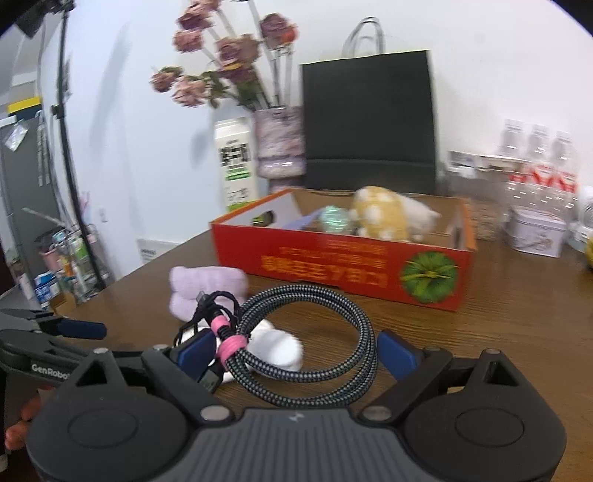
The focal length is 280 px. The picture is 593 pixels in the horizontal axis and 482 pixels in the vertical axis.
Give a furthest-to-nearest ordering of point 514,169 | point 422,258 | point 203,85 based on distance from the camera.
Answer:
1. point 203,85
2. point 514,169
3. point 422,258

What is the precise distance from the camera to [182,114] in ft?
2.374

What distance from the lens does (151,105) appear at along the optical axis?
76.4cm

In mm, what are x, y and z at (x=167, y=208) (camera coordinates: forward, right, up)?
(945, -495, 224)

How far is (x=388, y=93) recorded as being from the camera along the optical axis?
374mm

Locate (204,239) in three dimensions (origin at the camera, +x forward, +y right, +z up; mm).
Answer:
(529, -188, 56)

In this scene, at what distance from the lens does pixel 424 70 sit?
0.318 m

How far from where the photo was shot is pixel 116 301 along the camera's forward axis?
338 millimetres

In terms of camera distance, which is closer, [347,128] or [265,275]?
[265,275]

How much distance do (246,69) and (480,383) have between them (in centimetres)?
52.9

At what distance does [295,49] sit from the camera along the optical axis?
49.3cm

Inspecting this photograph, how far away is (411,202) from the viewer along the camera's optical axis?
0.336 meters

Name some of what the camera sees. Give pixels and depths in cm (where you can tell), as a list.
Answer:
- plush toy (382,215): 29.0 cm
- bench (519,315): 22.2 cm
- coiled cable (297,341)
- red box (345,260): 28.3 cm

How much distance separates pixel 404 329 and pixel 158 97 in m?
1.006

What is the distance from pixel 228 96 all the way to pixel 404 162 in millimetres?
373

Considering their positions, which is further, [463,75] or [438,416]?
[463,75]

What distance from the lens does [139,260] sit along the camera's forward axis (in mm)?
1221

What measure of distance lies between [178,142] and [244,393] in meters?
0.855
